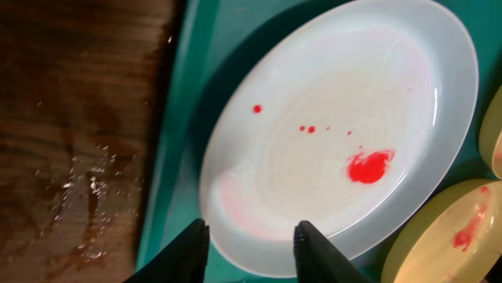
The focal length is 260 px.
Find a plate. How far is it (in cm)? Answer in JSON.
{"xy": [342, 125], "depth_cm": 15.9}
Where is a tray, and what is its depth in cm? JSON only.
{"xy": [232, 30], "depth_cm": 11.5}
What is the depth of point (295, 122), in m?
0.146
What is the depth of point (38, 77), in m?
0.100
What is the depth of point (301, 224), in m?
0.089
